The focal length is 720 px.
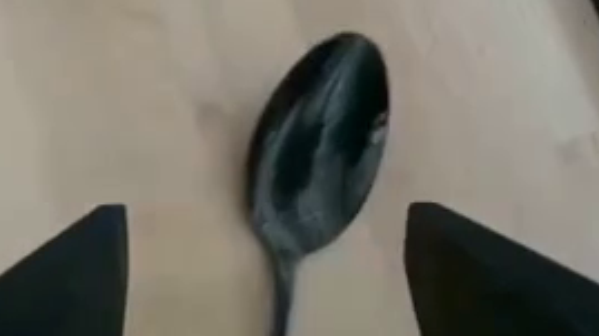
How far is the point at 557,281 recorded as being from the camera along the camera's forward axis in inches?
3.32

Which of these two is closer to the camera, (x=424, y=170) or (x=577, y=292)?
(x=577, y=292)

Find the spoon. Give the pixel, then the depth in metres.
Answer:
(319, 141), 0.191 metres

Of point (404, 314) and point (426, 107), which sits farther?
point (426, 107)

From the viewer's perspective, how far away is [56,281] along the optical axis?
77 mm

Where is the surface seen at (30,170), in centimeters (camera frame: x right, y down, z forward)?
(-6.4, 0.1, 16.6)

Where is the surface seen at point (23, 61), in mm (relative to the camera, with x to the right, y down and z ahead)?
(-68, -26, 171)

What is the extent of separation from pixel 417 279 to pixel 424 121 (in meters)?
0.14

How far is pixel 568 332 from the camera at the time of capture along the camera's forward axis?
2.89 inches

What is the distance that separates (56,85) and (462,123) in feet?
0.45

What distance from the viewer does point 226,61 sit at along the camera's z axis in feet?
0.67

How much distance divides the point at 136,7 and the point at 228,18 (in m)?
0.03

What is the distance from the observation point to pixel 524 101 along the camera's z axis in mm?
270

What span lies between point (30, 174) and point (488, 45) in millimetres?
171

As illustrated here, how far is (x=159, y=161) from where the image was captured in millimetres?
185

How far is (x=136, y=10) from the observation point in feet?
0.63

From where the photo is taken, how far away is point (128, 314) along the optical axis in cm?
17.1

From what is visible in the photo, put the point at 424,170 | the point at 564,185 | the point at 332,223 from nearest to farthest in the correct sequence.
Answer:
the point at 332,223 → the point at 424,170 → the point at 564,185
